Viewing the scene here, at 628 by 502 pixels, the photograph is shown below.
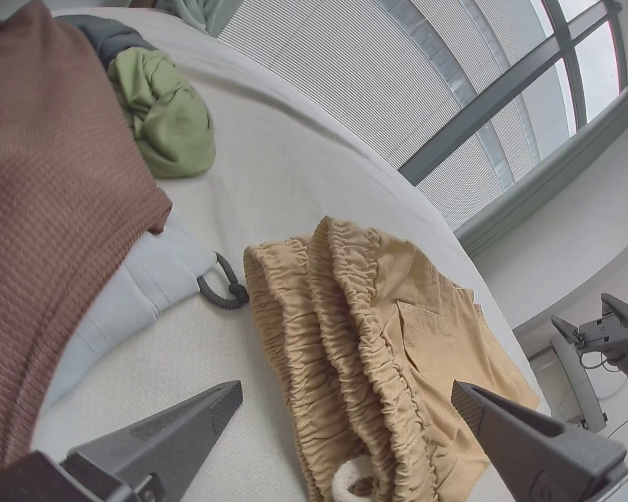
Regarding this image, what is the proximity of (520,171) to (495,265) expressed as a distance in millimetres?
841

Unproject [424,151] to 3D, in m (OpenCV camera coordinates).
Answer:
(0.687, -0.651, 1.278)

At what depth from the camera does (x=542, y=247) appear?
1309 millimetres

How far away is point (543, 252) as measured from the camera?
1299mm

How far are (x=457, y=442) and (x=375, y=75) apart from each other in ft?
4.376

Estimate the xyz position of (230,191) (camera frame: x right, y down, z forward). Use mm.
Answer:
(-62, -44, 161)

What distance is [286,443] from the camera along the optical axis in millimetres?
75

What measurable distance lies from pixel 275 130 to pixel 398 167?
1.289m

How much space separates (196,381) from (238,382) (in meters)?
0.017

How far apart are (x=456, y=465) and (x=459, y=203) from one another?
198.1 cm

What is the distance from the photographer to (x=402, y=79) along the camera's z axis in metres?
0.967

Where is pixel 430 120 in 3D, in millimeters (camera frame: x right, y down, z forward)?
(646, -778, 1106)

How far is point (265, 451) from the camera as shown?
0.068 metres

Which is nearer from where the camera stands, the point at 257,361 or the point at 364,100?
the point at 257,361

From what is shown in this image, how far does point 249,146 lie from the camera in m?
0.222

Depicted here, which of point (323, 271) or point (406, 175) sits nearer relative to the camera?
point (323, 271)

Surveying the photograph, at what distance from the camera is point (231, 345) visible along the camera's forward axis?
0.309ft

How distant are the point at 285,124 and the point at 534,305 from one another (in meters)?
2.132

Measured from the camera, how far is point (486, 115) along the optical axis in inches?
39.16

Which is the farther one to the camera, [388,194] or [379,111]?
[379,111]

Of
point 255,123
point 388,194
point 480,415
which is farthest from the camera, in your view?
point 388,194

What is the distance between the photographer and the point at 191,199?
134mm

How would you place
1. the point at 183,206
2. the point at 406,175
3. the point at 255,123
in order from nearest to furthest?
the point at 183,206 < the point at 255,123 < the point at 406,175
